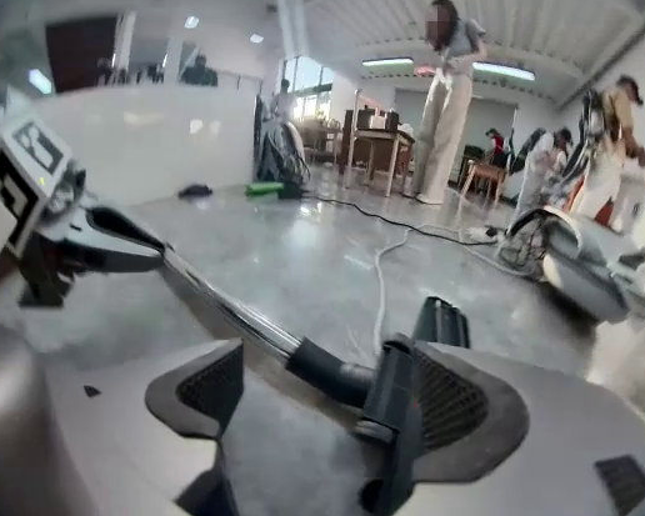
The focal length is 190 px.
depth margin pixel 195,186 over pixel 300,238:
14.7in
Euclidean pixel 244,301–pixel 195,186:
36.7in
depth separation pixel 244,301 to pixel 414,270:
4.4in
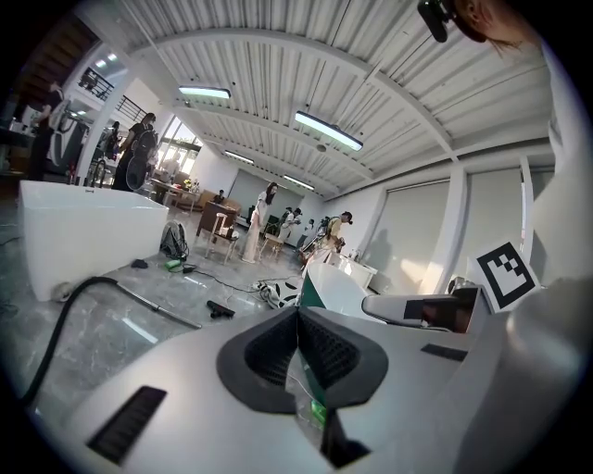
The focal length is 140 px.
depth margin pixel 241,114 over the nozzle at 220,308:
52.2in
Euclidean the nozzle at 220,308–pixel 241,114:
144.0in
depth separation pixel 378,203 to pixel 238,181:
67.2in
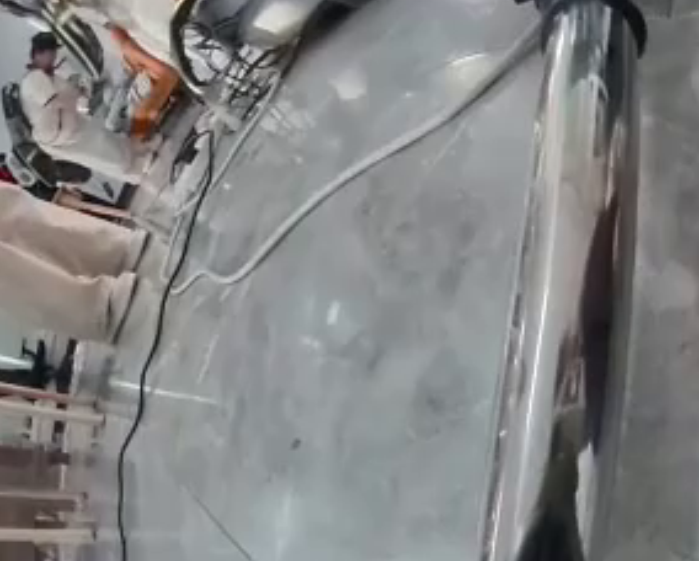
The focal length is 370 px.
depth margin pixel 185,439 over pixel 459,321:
8.9in
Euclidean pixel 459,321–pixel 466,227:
2.1in
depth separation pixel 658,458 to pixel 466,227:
4.6in
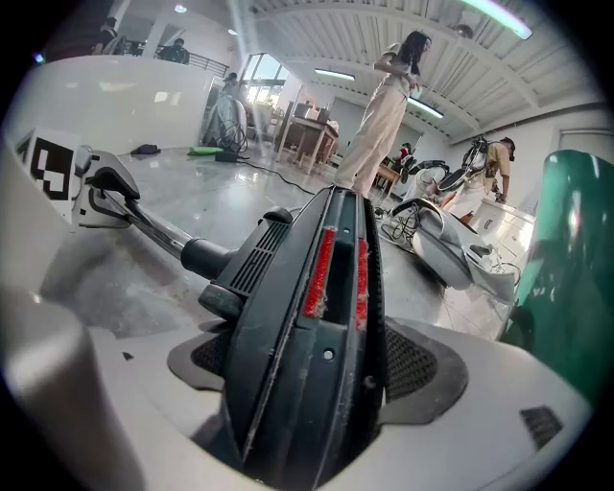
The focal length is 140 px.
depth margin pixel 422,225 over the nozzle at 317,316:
13.6in
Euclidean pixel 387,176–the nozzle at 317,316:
101.1in
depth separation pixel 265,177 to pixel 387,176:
54.4in
